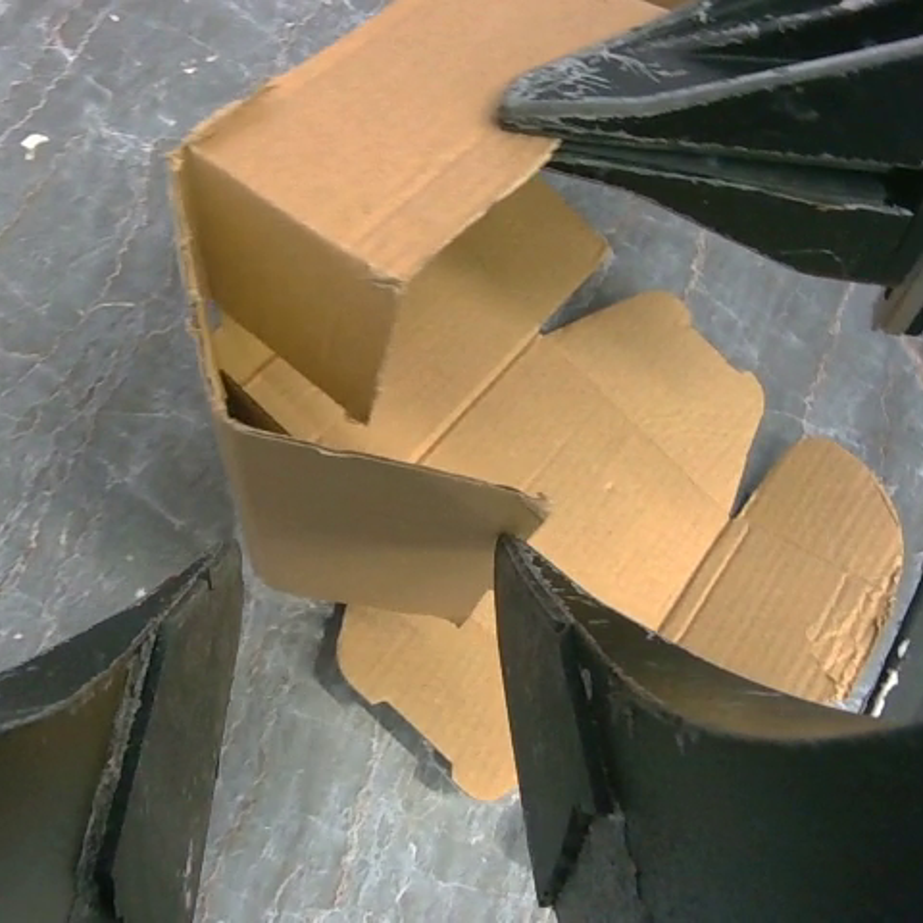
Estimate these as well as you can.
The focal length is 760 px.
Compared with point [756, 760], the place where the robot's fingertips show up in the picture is higher.
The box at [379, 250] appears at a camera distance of 14.0 cm.
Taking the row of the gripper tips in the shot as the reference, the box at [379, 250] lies above it.
